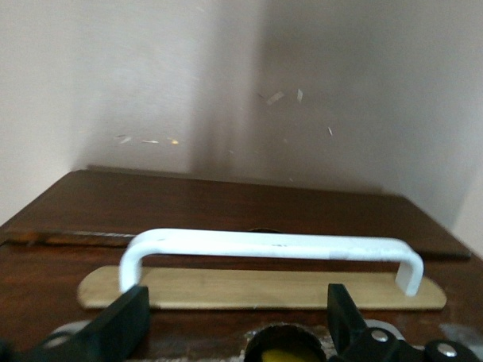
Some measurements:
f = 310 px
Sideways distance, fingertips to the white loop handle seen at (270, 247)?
Right: 0.7 inches
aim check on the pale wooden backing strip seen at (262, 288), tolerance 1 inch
Yes
